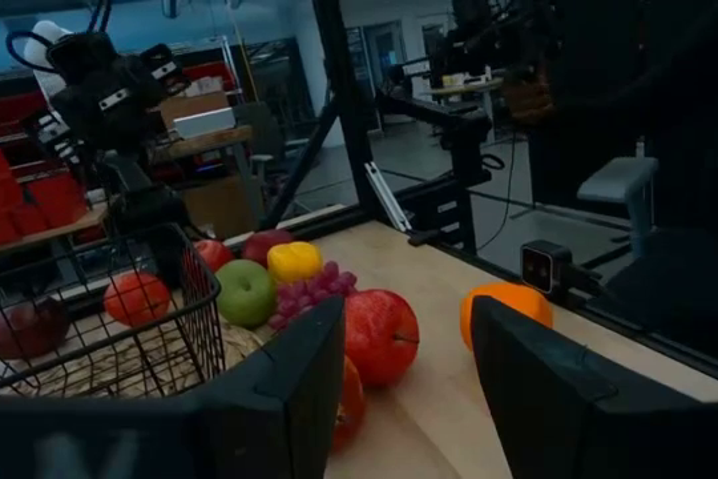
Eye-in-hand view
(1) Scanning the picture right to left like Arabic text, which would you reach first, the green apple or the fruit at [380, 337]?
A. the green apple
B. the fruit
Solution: B
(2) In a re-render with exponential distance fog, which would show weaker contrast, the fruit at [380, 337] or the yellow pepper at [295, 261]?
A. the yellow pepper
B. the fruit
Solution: A
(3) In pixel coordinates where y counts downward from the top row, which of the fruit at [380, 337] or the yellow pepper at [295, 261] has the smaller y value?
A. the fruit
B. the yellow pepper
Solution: B
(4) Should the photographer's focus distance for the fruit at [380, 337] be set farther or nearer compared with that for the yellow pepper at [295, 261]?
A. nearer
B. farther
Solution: A
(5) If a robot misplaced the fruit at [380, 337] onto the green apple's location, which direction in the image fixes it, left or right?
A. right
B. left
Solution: A
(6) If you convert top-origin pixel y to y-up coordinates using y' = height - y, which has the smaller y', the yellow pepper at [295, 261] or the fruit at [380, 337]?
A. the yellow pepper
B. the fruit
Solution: B
